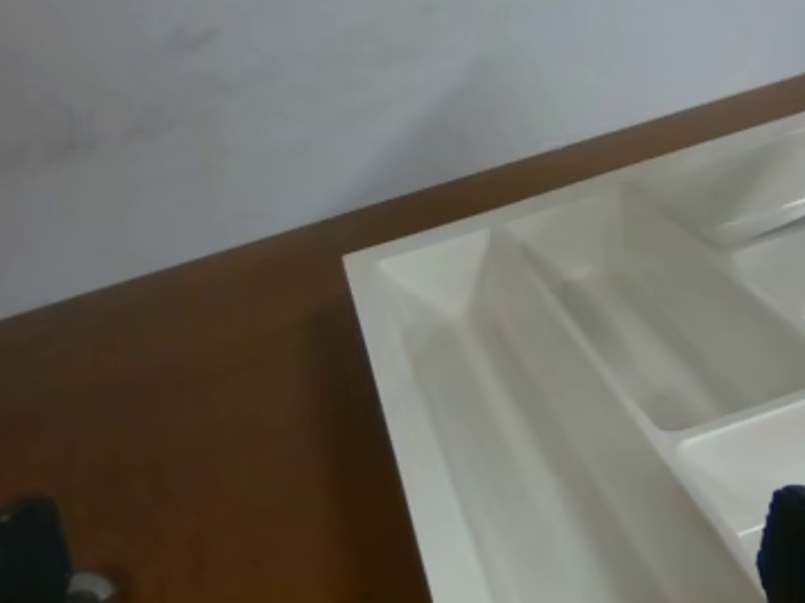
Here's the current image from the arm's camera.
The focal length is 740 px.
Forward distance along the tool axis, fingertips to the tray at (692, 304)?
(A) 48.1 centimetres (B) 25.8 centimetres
(B)
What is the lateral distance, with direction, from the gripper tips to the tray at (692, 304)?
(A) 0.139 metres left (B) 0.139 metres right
(B)
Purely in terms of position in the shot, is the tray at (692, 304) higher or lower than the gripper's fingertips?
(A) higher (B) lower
(A)
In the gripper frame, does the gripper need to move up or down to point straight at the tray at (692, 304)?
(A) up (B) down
(B)
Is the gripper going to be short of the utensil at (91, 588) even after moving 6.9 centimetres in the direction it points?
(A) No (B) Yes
(B)
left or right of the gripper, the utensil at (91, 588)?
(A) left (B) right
(A)
